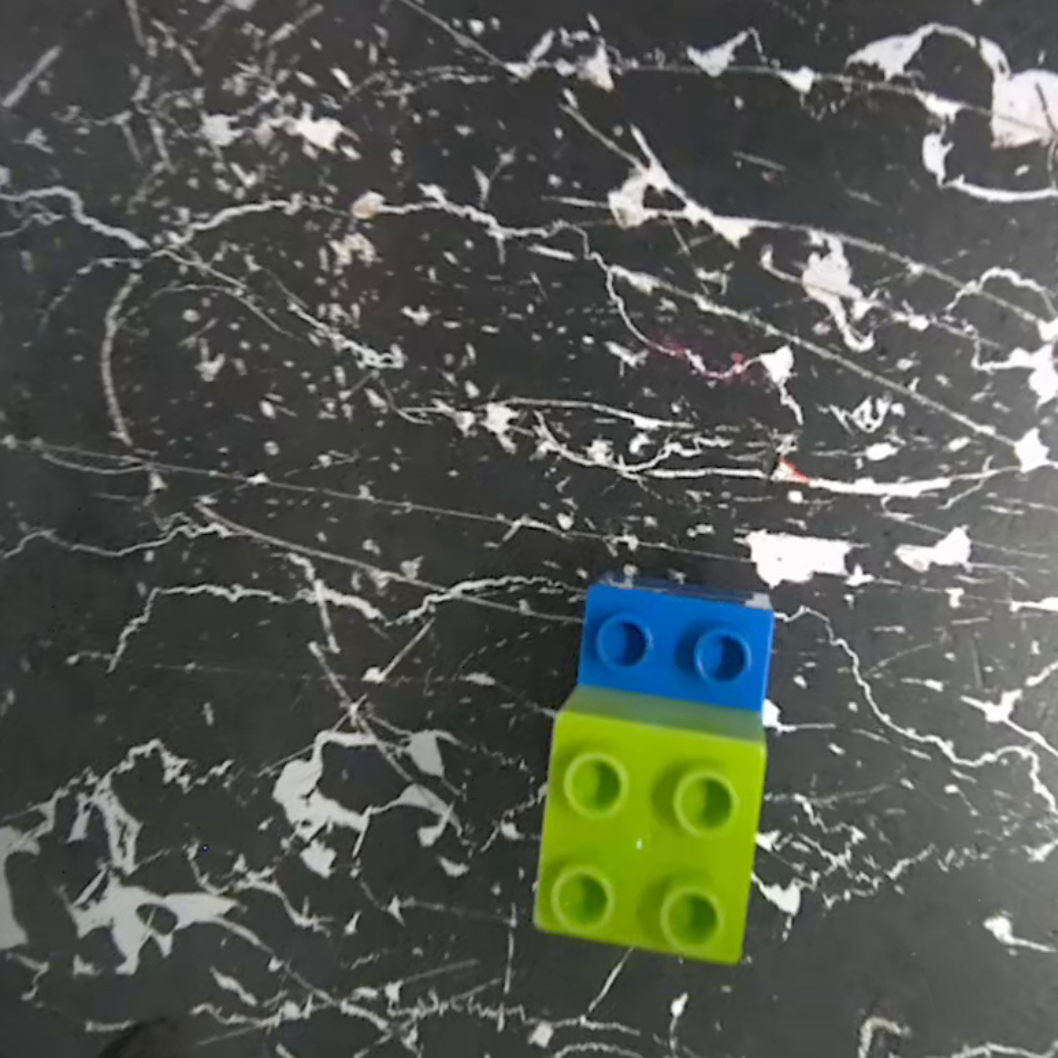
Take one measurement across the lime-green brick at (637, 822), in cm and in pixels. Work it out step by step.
Physical span ≈ 3.1 cm
Opposite edges: (547, 812), (755, 836)
Apparent span = √((755 - 547)² + (836 - 812)²) = 209 px
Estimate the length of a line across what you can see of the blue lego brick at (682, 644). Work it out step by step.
Physical span ≈ 3.1 cm
Opposite edges: (584, 628), (770, 659)
Apparent span = √((770 - 584)² + (659 - 628)²) = 189 px
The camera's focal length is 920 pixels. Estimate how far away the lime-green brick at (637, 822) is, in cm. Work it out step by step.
Depth = focal length · physical span / apparent span = 920 · 3.1 / 209 = 13.6 cm
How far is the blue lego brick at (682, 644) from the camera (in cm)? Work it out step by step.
Depth = focal length · physical span / apparent span = 920 · 3.1 / 189 = 15.1 cm
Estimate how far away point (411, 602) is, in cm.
19.6
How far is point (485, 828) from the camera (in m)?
0.20
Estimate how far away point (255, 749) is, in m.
0.20
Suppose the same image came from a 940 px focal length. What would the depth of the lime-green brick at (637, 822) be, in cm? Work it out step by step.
Depth = focal length · physical span / apparent span = 940 · 3.1 / 209 = 13.9 cm
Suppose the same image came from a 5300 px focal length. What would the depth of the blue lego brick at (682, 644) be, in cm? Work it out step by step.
Depth = focal length · physical span / apparent span = 5300 · 3.1 / 189 = 86.9 cm
